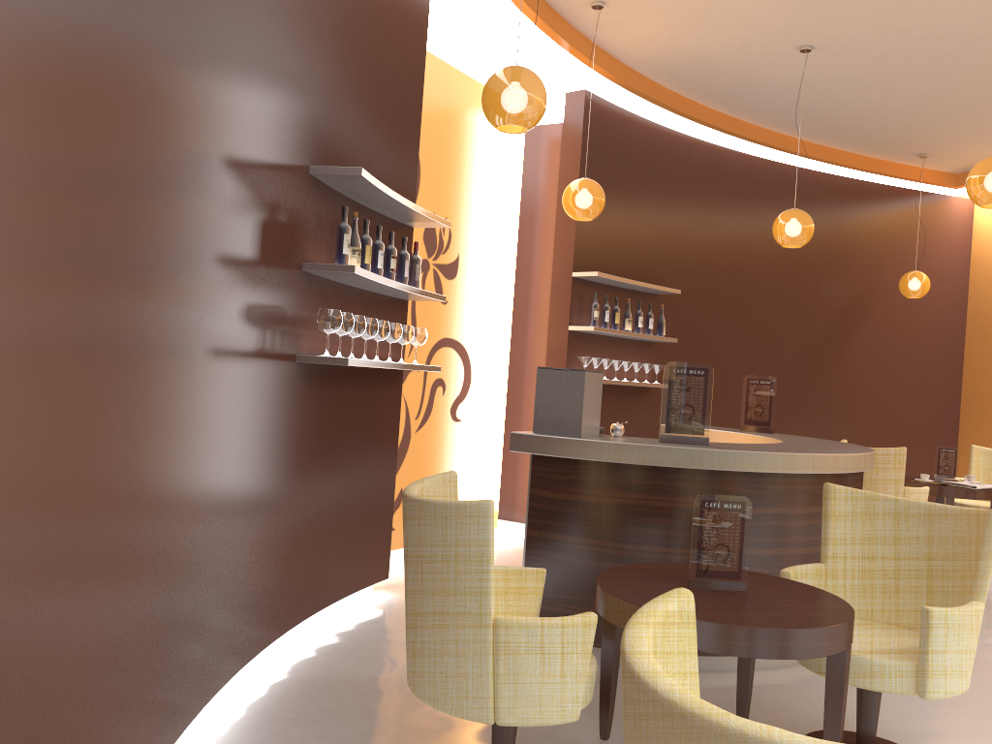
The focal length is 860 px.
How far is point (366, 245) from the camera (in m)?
4.351
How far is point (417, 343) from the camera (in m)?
5.040
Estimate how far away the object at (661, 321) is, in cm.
788.4
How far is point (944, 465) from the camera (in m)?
8.026
